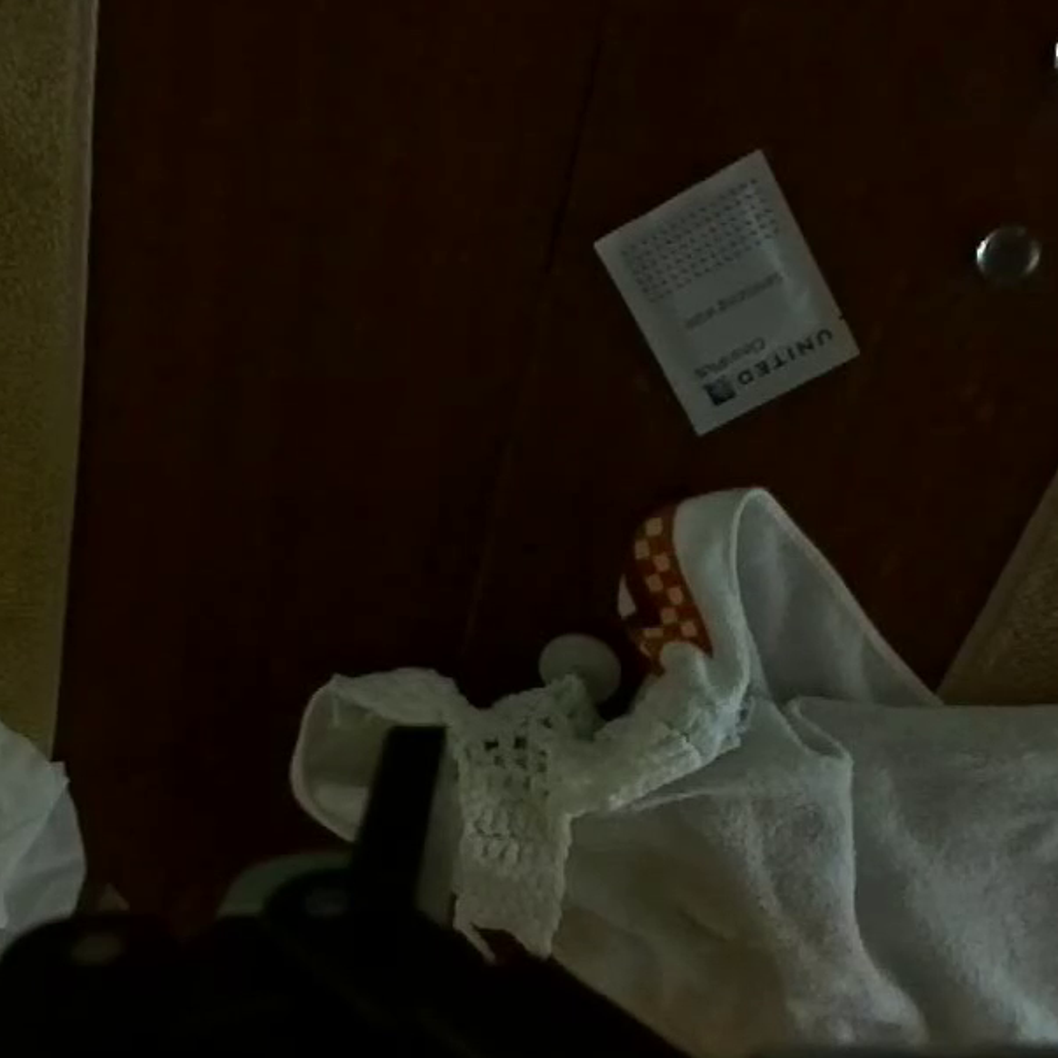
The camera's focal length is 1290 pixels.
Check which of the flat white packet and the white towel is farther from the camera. the white towel
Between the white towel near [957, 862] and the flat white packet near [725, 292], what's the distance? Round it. approx. 25cm
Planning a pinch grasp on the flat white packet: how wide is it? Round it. approx. 6cm
